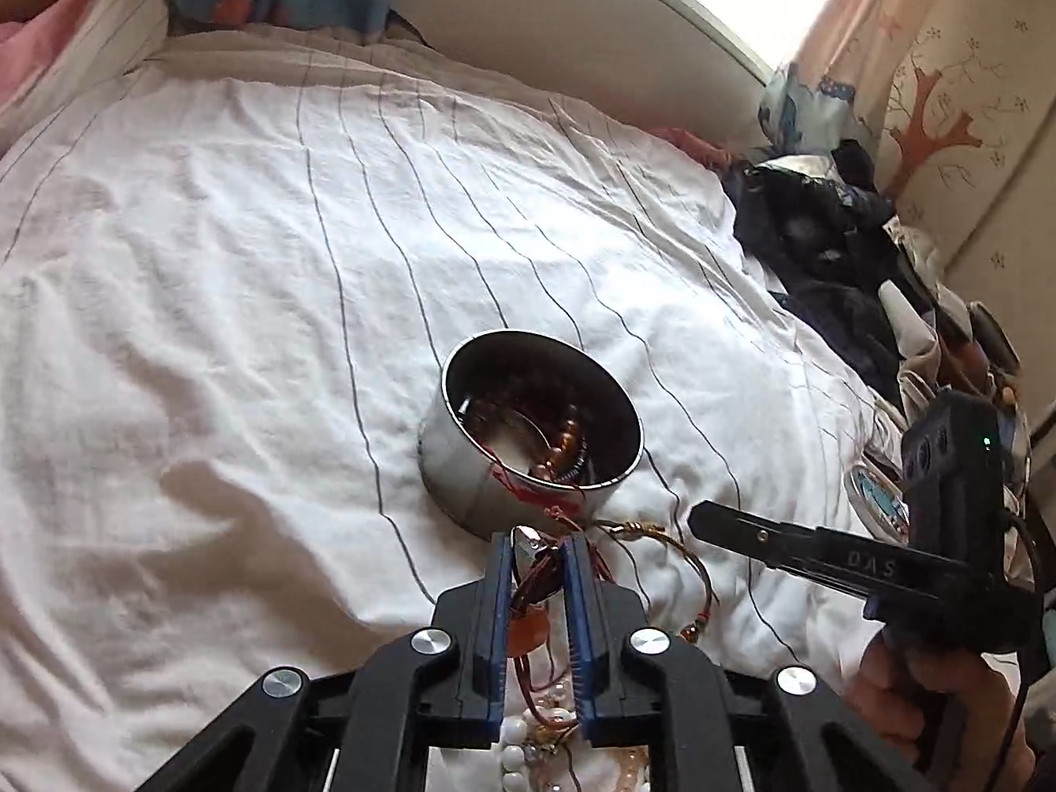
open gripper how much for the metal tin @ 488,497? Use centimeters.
8.8 centimeters or so.

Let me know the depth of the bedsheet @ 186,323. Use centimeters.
Maybe 17.1 centimeters.

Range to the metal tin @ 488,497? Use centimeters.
Somewhere near 19.2 centimeters.

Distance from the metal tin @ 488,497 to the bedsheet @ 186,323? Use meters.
Roughly 0.155 meters in a straight line.

